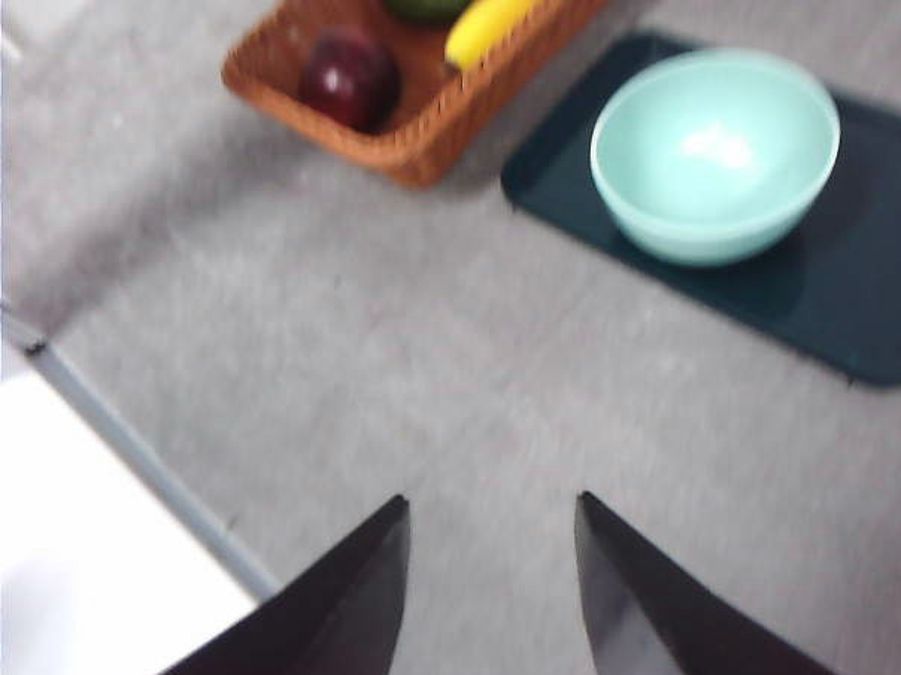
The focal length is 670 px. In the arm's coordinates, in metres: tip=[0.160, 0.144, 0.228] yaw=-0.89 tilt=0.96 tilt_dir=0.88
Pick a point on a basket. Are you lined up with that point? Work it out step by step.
Basket: at (445, 105)
Spot straight below the gripper: (618, 669)
Gap right in the image: about -0.064 m
Gap up in the image: about 0.296 m
Image right, in the arm's axes = (cos(yaw), sin(yaw)) = (cos(-0.89), sin(-0.89)) = (0.629, -0.777)
Image up, in the arm's axes = (-sin(yaw), cos(yaw)) = (0.777, 0.629)
Move = gap right * image right + gap up * image up = -0.064 * (0.629, -0.777) + 0.296 * (0.777, 0.629) = (0.190, 0.236) m
New position = tip + move = (0.160, 0.144) + (0.190, 0.236) = (0.350, 0.380) m
Length of the move = sqrt(0.190^2 + 0.236^2) = 0.303 m
Lined up (within 0.02 m)? 0.303 >= 0.02, so no
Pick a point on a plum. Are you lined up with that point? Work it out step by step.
Plum: at (349, 78)
Spot straight below the gripper: (618, 669)
Gap right in the image: about -0.131 m
Gap up in the image: about 0.345 m
Image right, in the arm's axes = (cos(yaw), sin(yaw)) = (cos(-0.89), sin(-0.89)) = (0.629, -0.777)
Image up, in the arm's axes = (-sin(yaw), cos(yaw)) = (0.777, 0.629)
Move = gap right * image right + gap up * image up = -0.131 * (0.629, -0.777) + 0.345 * (0.777, 0.629) = (0.186, 0.319) m
New position = tip + move = (0.160, 0.144) + (0.186, 0.319) = (0.346, 0.463) m
Length of the move = sqrt(0.186^2 + 0.319^2) = 0.369 m
Lined up (within 0.02 m)? 0.369 >= 0.02, so no
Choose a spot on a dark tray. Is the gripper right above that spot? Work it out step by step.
Dark tray: at (856, 283)
Spot straight below the gripper: (618, 669)
Gap right in the image: about 0.141 m
Gap up in the image: about 0.178 m
Image right, in the arm's axes = (cos(yaw), sin(yaw)) = (cos(-0.89), sin(-0.89)) = (0.629, -0.777)
Image up, in the arm's axes = (-sin(yaw), cos(yaw)) = (0.777, 0.629)
Move = gap right * image right + gap up * image up = 0.141 * (0.629, -0.777) + 0.178 * (0.777, 0.629) = (0.227, 0.002) m
New position = tip + move = (0.160, 0.144) + (0.227, 0.002) = (0.387, 0.146) m
Length of the move = sqrt(0.227^2 + 0.002^2) = 0.227 m
Lined up (within 0.02 m)? 0.227 >= 0.02, so no
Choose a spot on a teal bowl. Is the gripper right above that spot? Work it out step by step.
Teal bowl: at (713, 148)
Spot straight below the gripper: (618, 669)
Gap right in the image: about 0.086 m
Gap up in the image: about 0.276 m
Image right, in the arm's axes = (cos(yaw), sin(yaw)) = (cos(-0.89), sin(-0.89)) = (0.629, -0.777)
Image up, in the arm's axes = (-sin(yaw), cos(yaw)) = (0.777, 0.629)
Move = gap right * image right + gap up * image up = 0.086 * (0.629, -0.777) + 0.276 * (0.777, 0.629) = (0.269, 0.107) m
New position = tip + move = (0.160, 0.144) + (0.269, 0.107) = (0.429, 0.251) m
Length of the move = sqrt(0.269^2 + 0.107^2) = 0.289 m
Lined up (within 0.02 m)? 0.289 >= 0.02, so no
